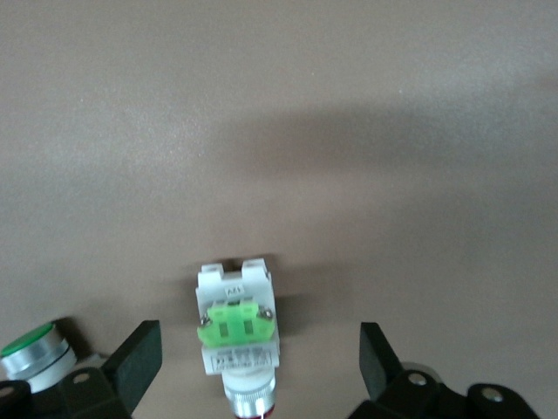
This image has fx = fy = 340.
> distance left right from fingers to the green-capped button located at [31, 336]?
Left by 4.6 inches
> What's the depth to the green-capped button located at [31, 336]?
Around 6.7 inches
